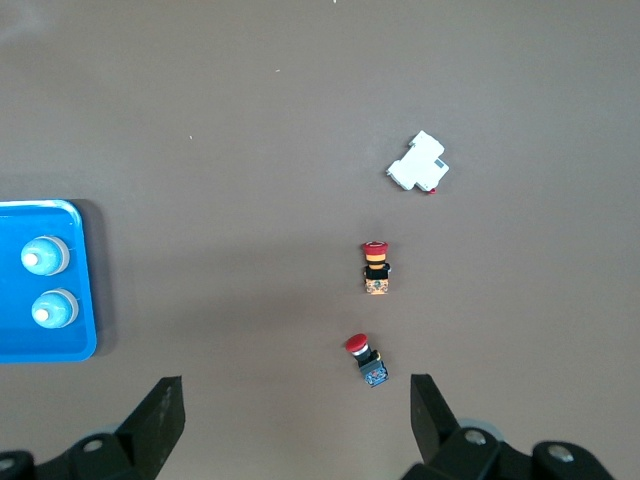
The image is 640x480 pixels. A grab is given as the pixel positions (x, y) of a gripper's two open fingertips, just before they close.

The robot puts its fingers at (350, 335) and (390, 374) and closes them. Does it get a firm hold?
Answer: Yes

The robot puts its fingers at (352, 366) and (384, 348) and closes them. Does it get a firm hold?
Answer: Yes

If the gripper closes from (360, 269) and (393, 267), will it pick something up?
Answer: Yes

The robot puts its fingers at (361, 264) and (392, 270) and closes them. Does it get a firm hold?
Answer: Yes

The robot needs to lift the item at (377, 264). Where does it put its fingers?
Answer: [[359, 267], [394, 265]]

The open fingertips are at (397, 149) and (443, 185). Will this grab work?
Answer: Yes

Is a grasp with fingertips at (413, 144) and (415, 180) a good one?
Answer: No

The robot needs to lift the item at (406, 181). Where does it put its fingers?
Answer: [[398, 149], [440, 185]]

